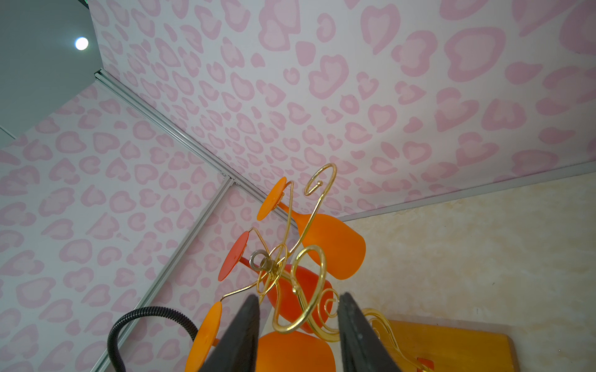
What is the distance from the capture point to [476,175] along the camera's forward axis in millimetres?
438

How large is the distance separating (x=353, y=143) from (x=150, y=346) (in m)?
0.84

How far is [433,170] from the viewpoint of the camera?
0.47 meters

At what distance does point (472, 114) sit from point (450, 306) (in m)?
0.31

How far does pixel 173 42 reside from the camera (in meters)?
0.53

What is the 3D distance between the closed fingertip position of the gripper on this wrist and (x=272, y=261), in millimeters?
143

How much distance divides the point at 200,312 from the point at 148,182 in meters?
0.48

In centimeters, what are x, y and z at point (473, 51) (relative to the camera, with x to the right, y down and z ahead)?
(25.6, -18.4, 30.1)

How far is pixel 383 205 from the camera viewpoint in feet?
2.10

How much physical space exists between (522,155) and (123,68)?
1070mm

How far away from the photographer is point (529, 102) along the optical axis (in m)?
0.31

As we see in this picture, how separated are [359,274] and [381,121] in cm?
36.4

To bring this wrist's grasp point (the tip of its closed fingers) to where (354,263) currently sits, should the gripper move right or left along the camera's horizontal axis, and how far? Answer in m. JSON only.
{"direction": "right", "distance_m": 0.091}

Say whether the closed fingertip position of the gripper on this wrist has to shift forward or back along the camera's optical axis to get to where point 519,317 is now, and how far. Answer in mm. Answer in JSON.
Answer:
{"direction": "forward", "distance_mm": 193}

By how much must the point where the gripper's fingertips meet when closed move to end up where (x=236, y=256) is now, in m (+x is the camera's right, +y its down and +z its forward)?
(-0.085, 0.043, 0.205)

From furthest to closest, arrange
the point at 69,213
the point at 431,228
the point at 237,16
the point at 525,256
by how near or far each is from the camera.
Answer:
the point at 69,213
the point at 431,228
the point at 237,16
the point at 525,256

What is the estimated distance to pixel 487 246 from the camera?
363mm

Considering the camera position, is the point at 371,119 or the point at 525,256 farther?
the point at 371,119

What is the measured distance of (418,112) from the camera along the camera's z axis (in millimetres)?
396

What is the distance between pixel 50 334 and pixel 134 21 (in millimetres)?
809

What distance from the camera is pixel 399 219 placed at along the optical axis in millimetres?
551

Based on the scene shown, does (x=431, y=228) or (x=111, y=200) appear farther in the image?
(x=111, y=200)

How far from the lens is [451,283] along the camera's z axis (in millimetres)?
375

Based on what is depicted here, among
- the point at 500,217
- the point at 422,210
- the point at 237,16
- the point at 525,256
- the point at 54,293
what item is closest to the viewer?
the point at 525,256

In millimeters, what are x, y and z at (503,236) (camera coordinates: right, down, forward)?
(352, 77, 353)

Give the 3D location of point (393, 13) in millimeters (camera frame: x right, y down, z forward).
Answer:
(144, -242, 310)

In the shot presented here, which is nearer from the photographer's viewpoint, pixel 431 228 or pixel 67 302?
pixel 431 228
